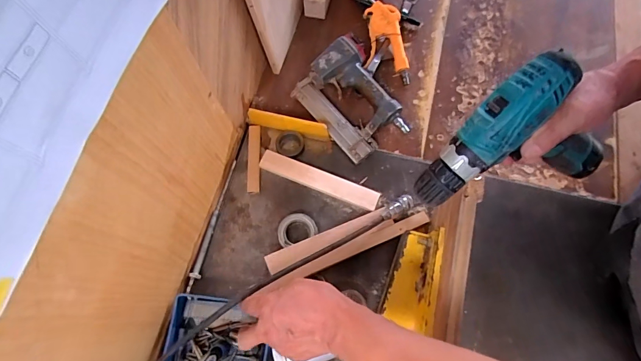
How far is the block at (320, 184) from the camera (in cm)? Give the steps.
Edge pixels: (261, 157), (377, 203)
Actual size ≈ 20.4 cm
Apparent size = sqrt((377 - 261)^2 + (203 - 157)^2) = 125 px
Focal length ≈ 360 px
Distance = focal length * actual size / apparent size = 360 * 20.4 / 125 = 58.8 cm
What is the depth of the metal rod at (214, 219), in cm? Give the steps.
Edge pixels: (236, 160), (191, 278)
Actual size ≈ 20.0 cm
Apparent size = sqrt((236 - 191)^2 + (278 - 160)^2) = 126 px
Distance = focal length * actual size / apparent size = 360 * 20.0 / 126 = 57.1 cm
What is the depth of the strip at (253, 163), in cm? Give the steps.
Edge pixels: (254, 125), (253, 193)
Actual size ≈ 11.6 cm
Apparent size = sqrt((254 - 253)^2 + (193 - 125)^2) = 68 px
Distance = focal length * actual size / apparent size = 360 * 11.6 / 68 = 61.4 cm
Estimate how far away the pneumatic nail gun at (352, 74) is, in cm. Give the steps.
Edge pixels: (328, 45), (408, 132)
Actual size ≈ 20.4 cm
Apparent size = sqrt((408 - 328)^2 + (132 - 45)^2) = 118 px
Distance = focal length * actual size / apparent size = 360 * 20.4 / 118 = 62.2 cm
